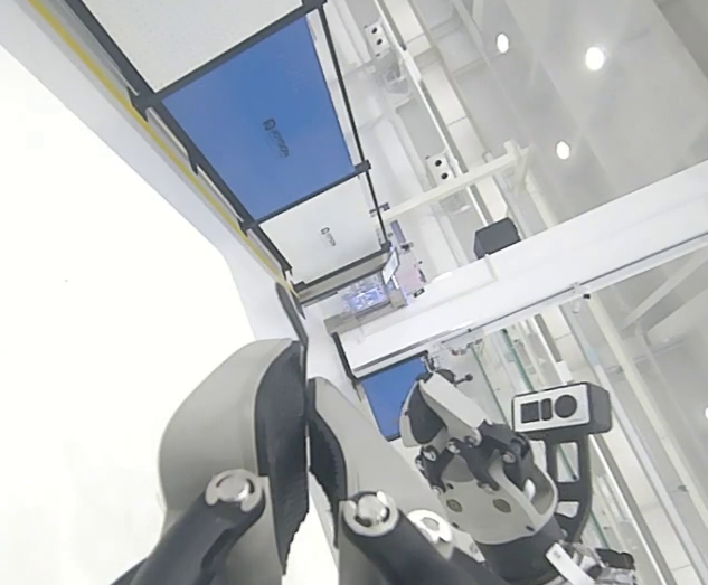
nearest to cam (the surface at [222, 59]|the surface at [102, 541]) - The surface at [102, 541].
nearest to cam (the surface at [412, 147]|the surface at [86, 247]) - The surface at [86, 247].
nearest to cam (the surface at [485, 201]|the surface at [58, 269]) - The surface at [58, 269].
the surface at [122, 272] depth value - 17.3 inches.
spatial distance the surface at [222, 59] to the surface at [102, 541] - 93.0 inches.
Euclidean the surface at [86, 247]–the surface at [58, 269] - 2.1 inches.
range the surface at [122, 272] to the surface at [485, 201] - 224.6 inches.
